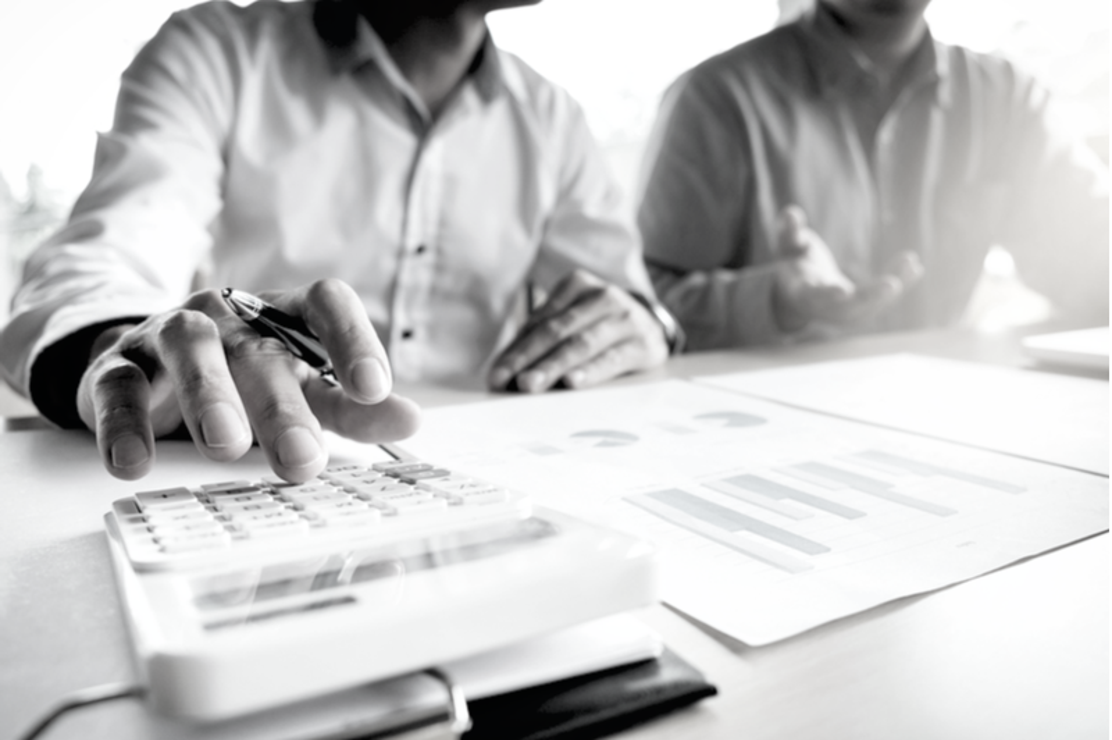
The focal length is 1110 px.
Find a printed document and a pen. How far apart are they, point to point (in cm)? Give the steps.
Printed document: pixel (767, 498), depth ≈ 43.6 cm
Pen: pixel (281, 330), depth ≈ 44.4 cm
Difference in the image plane ≈ 20.5 cm
Depth difference = 44.4 − 43.6 = 0.8 cm
Straight-line distance = √(difference in the image plane² + depth difference²) = √(20.5² + 0.8²) = 20.5 cm
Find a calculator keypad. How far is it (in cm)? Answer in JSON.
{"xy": [305, 511], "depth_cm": 35.0}
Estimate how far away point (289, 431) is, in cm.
39.1
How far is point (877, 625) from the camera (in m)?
0.339
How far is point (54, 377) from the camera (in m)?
0.555
